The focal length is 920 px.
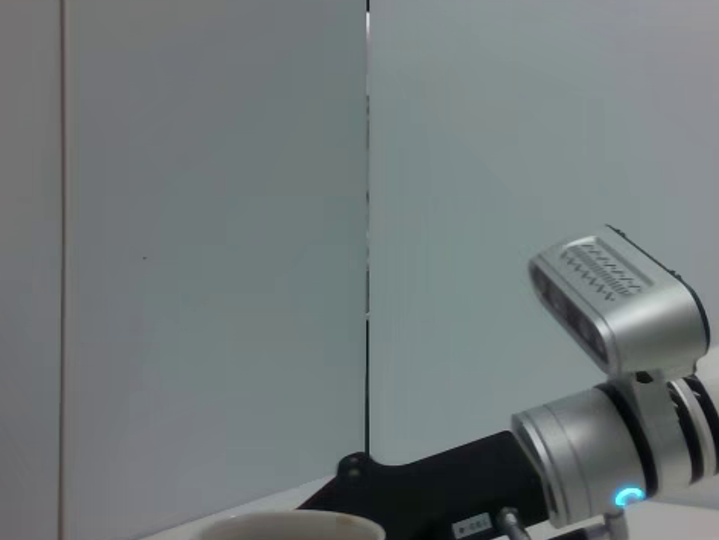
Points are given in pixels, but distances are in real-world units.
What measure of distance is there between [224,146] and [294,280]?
149mm

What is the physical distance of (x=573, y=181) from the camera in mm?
838

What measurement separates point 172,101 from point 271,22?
0.485 feet

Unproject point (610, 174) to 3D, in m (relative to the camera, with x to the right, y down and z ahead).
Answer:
(0.218, -0.083, 0.822)

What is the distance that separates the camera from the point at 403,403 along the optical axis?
92.9cm

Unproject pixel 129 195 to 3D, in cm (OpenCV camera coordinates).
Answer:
(-16.4, -5.4, 65.8)

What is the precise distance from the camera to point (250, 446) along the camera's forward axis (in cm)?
78.4

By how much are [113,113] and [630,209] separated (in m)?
0.44

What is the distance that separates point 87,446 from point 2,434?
72 millimetres

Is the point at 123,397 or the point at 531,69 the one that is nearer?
the point at 123,397

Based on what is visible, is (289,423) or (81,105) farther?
(289,423)

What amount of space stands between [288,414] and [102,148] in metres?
0.31

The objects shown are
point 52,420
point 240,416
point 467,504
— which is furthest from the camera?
point 240,416

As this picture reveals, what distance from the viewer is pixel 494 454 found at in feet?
1.51

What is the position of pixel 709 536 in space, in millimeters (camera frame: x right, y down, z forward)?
(256, 196, 699)

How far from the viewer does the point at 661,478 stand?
1.484ft

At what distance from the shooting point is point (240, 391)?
0.77 meters

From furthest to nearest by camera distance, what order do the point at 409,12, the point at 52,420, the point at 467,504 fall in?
the point at 409,12
the point at 52,420
the point at 467,504

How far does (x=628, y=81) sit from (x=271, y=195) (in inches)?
12.66

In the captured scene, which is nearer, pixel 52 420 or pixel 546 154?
pixel 52 420

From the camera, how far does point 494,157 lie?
87.4cm

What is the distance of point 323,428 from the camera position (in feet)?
2.88

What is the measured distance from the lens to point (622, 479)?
1.483 feet
